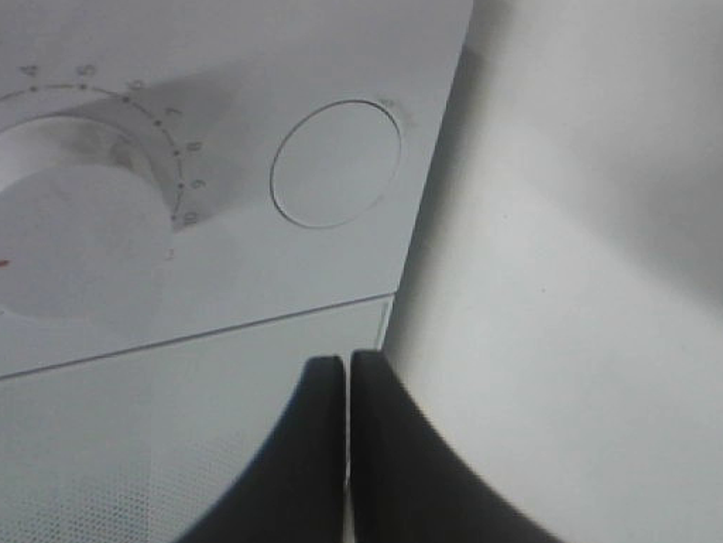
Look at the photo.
**Question:** Give me the depth of the round button at column 335, row 163. [inches] Roughly is fine. Leave out the unit.
**Answer:** 7

**Question:** How far is point column 653, row 491 from where the picture was taken, in inches? Roughly is fine. Leave out the unit.
**Answer:** 6

**Question:** Camera distance of point column 627, row 458, in inches? Roughly is fine. Leave out the unit.
**Answer:** 7

**Question:** Please determine whether point column 631, row 222 is closer to the camera than point column 524, row 451. Yes or no?
**Answer:** yes

**Question:** checking depth order, point column 181, row 512 or point column 278, row 171 nearer the camera?
**Answer:** point column 278, row 171

